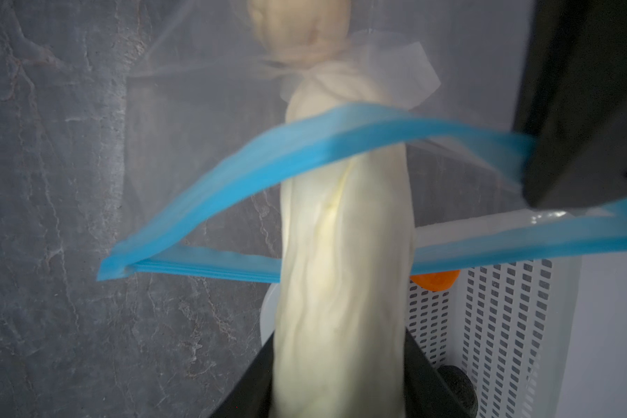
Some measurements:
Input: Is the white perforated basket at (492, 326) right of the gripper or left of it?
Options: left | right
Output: right
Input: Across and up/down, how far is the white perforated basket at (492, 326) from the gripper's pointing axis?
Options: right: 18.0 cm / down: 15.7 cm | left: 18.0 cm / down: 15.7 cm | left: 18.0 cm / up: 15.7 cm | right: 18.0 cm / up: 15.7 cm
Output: right: 18.0 cm / down: 15.7 cm
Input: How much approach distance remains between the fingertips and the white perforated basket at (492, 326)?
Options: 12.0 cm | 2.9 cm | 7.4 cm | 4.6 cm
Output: 12.0 cm
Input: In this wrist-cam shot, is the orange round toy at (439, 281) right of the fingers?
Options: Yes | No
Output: Yes
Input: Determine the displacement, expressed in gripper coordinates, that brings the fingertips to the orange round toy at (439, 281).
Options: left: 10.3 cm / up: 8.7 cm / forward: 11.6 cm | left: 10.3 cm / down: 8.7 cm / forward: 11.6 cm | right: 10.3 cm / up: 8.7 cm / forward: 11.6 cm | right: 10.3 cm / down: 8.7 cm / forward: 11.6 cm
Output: right: 10.3 cm / down: 8.7 cm / forward: 11.6 cm
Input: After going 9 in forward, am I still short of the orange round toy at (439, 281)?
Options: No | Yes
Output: No
